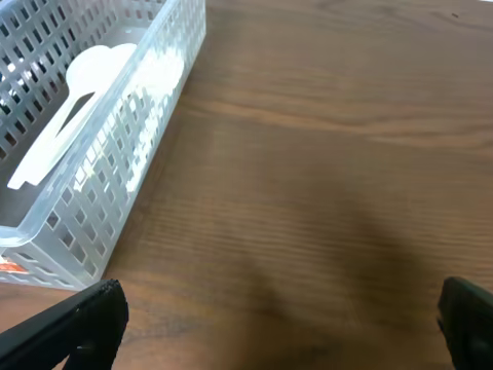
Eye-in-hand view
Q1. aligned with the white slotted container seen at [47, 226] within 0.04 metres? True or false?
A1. false

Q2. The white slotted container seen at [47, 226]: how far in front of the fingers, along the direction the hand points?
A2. Roughly 45 millimetres.

